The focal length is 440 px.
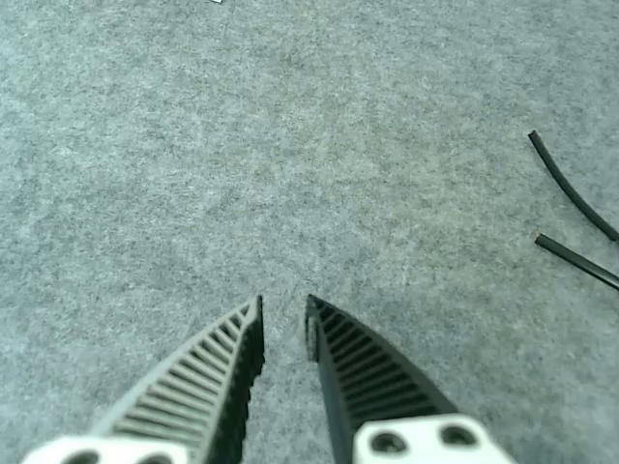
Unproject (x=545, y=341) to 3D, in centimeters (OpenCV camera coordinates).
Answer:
(10.7, 4.9, 19.8)

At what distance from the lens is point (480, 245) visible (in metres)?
0.216

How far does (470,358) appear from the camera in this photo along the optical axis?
0.195 meters

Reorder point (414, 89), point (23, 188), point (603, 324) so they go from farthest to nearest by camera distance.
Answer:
1. point (414, 89)
2. point (23, 188)
3. point (603, 324)

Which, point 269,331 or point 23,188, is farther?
point 23,188

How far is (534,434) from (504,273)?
0.070 meters

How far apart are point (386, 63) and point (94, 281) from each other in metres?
0.199

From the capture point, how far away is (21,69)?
253 millimetres

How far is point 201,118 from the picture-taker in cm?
24.2

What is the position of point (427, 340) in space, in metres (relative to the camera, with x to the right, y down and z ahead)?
(0.054, 0.049, 0.197)

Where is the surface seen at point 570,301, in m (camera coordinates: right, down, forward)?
(0.123, 0.032, 0.206)

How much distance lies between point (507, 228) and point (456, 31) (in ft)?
0.435

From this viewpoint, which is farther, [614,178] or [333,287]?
[614,178]

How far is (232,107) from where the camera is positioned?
0.805 feet

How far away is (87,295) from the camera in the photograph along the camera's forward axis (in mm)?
202

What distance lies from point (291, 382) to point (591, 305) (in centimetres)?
14.4

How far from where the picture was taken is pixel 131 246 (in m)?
0.211

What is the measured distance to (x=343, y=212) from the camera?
0.221 meters

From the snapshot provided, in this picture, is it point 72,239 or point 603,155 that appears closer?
point 72,239

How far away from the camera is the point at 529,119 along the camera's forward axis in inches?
9.71

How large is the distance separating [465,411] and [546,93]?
185 mm

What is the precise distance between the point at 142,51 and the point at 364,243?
0.174 metres

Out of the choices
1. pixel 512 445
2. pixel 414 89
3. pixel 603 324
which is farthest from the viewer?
pixel 414 89
